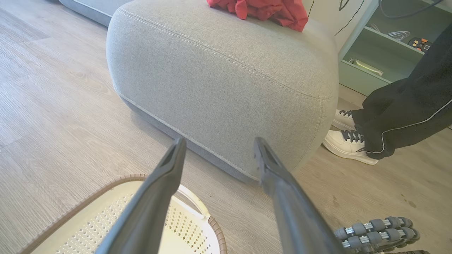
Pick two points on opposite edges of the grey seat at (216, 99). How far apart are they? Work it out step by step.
Physical span ~ 36.4 cm
Edges: (205, 158), (232, 14)
Apparent span = sqrt((232 - 205)**2 + (158 - 14)**2) = 147 px
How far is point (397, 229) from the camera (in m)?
0.305
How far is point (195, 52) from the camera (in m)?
0.329
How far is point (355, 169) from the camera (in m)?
0.712
